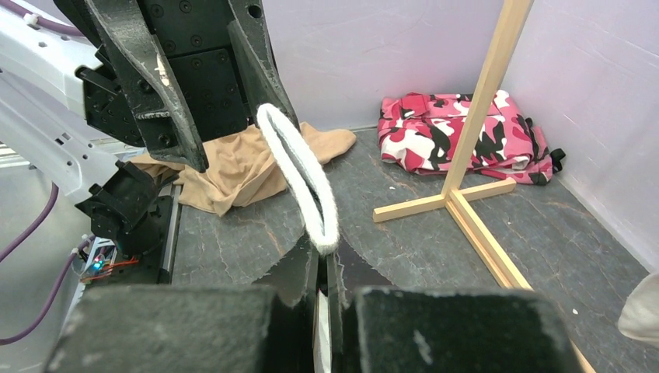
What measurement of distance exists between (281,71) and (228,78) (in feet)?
1.763

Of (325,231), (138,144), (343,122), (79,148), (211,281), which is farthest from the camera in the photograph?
(343,122)

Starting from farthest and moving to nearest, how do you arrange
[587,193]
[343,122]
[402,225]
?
[343,122]
[587,193]
[402,225]

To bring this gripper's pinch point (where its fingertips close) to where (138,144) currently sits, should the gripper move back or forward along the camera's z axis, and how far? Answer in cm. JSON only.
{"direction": "forward", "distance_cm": 15.6}

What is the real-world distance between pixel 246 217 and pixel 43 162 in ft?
0.928

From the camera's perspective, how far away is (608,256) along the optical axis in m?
0.518

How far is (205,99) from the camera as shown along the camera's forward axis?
19.9 cm

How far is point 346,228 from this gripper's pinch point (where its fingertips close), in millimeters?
415

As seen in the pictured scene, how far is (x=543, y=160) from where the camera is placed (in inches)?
25.35

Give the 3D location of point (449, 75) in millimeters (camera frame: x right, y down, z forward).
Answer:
(289, -266, 795)

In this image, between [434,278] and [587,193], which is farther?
[587,193]

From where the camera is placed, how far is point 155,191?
479mm

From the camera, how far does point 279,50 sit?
674mm

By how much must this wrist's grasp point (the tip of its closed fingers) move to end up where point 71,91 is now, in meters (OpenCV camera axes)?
(-0.216, -0.099, 0.133)

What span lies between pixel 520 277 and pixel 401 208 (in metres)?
0.198

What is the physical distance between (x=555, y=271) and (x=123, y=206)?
61.7 cm

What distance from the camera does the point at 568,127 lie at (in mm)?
639

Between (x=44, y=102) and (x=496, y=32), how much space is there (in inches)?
20.75

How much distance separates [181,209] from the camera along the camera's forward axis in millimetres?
595

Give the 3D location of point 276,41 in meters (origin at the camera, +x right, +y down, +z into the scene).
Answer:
(-0.102, -0.288, 0.660)

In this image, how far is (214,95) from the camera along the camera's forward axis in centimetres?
20.1

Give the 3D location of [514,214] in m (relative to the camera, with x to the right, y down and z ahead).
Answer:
(0.322, 0.047, 0.578)

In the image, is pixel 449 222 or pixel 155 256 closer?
pixel 155 256

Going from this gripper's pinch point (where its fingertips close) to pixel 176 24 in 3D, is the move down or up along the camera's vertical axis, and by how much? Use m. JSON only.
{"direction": "up", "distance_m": 0.106}

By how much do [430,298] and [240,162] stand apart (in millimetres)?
629

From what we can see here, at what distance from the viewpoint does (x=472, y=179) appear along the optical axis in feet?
2.098
